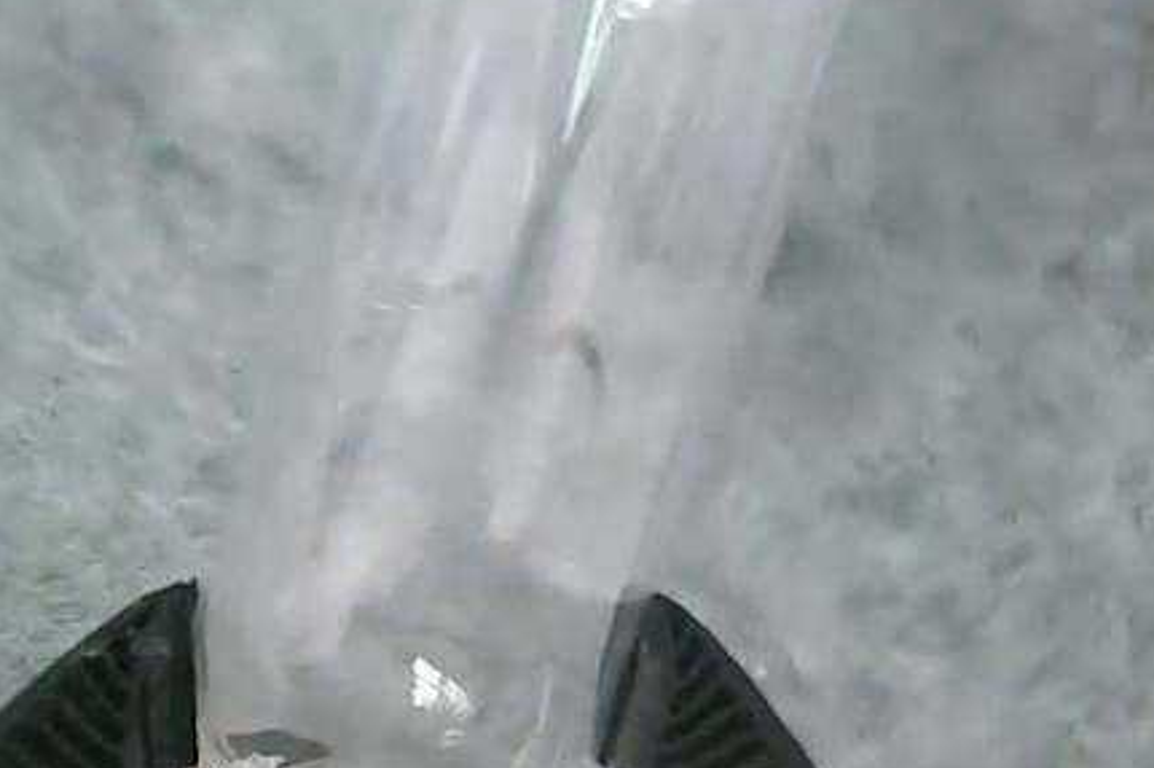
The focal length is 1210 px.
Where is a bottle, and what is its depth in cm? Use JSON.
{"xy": [556, 221], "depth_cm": 14.5}
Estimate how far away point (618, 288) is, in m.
0.150
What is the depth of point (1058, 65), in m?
0.150
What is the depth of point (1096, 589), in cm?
19.5
